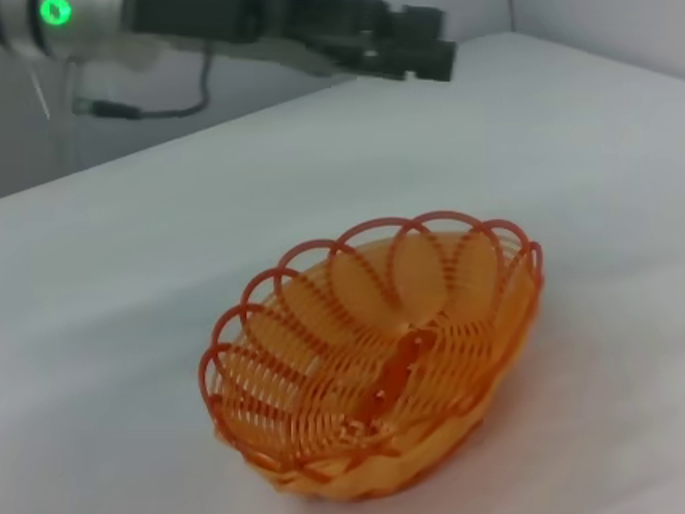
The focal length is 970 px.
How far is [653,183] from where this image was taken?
56.7 cm

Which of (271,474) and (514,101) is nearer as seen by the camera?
(271,474)

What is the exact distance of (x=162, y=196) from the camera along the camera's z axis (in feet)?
2.354

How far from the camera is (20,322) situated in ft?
1.905

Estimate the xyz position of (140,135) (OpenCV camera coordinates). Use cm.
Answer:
(-17.8, -10.7, 84.4)

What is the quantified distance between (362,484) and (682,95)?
1.416 ft

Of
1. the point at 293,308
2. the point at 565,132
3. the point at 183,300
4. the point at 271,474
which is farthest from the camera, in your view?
the point at 565,132

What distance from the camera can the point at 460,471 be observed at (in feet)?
1.253

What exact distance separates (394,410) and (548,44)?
20.53 inches

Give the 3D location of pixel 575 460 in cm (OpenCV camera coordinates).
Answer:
(8.8, 7.7, 37.5)

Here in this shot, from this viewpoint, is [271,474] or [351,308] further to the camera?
[351,308]

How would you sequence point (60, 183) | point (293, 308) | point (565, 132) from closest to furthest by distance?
point (293, 308) < point (565, 132) < point (60, 183)

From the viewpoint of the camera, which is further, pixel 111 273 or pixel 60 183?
pixel 60 183

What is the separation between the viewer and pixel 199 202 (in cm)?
69.2

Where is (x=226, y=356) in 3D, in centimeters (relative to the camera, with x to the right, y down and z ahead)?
(-5.2, 4.5, 43.2)

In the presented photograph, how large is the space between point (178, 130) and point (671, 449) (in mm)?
580

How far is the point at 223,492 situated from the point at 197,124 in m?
0.508

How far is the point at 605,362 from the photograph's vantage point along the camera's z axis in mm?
425

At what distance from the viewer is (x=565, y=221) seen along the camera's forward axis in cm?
54.7

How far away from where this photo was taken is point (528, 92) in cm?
74.6

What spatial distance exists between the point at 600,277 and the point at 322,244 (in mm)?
138

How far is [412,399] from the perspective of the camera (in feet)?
1.358

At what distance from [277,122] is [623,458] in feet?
1.667
